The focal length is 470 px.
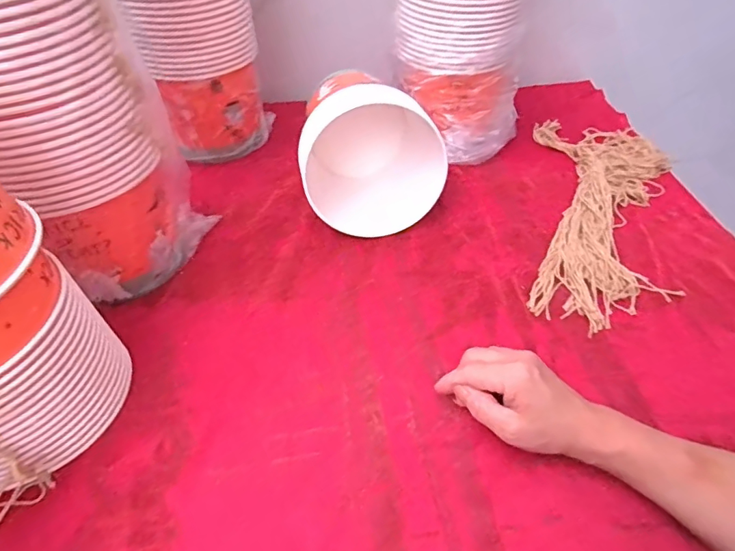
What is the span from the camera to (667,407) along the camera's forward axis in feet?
1.358

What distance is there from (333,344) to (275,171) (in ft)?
1.060

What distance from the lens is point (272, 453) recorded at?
15.94 inches

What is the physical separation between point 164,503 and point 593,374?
1.282 ft

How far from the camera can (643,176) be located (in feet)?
2.129

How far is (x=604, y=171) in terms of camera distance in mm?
640

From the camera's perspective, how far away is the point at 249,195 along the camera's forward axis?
0.652 m

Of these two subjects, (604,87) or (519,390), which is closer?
(519,390)

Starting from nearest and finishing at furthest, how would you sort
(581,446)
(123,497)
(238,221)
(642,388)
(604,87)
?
(581,446) < (123,497) < (642,388) < (238,221) < (604,87)

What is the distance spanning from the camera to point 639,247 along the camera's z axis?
547 millimetres

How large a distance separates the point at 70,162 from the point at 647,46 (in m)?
0.778

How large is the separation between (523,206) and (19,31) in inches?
21.06

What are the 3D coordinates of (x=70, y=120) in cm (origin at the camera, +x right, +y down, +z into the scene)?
(-23.8, -12.5, 39.8)

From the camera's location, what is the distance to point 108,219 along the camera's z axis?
1.486 feet

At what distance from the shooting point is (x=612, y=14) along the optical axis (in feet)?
2.389

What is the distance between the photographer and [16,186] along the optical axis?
1.291 feet

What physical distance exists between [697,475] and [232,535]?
1.121 ft

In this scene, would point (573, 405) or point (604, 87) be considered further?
point (604, 87)

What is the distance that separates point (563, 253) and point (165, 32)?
0.542 metres

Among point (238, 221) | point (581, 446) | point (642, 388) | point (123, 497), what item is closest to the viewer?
point (581, 446)

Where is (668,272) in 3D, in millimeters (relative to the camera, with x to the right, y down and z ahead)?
(347, -3, 521)

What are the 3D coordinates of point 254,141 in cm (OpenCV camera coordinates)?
(-17.0, -20.5, 73.4)

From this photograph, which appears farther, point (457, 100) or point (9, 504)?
point (457, 100)
